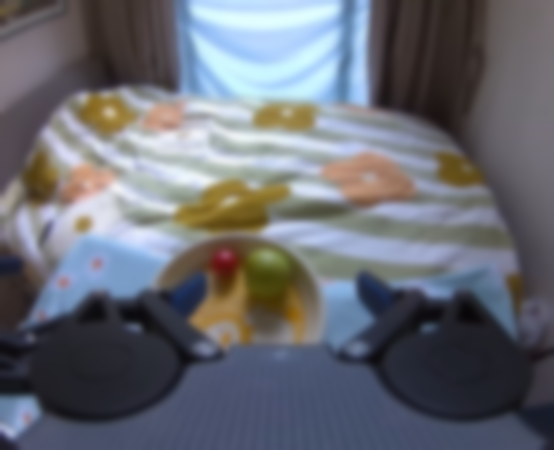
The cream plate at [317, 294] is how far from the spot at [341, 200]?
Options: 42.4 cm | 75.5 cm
42.4 cm
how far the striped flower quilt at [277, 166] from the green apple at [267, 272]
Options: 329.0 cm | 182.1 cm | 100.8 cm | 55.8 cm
55.8 cm
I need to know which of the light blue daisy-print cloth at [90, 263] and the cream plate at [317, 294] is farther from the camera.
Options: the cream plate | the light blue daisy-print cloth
the light blue daisy-print cloth
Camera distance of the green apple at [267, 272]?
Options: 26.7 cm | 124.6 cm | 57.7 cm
26.7 cm
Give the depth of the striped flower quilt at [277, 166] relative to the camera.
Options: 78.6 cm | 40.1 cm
78.6 cm
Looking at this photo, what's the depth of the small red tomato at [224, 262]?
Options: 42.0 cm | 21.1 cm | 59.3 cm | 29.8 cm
29.8 cm
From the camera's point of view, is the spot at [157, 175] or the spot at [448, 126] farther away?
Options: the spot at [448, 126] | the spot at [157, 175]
the spot at [448, 126]
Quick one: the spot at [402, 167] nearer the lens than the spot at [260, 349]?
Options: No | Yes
No
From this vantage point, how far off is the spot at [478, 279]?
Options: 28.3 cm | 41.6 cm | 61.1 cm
28.3 cm
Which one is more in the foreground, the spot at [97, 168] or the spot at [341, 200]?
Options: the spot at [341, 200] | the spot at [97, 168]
the spot at [341, 200]
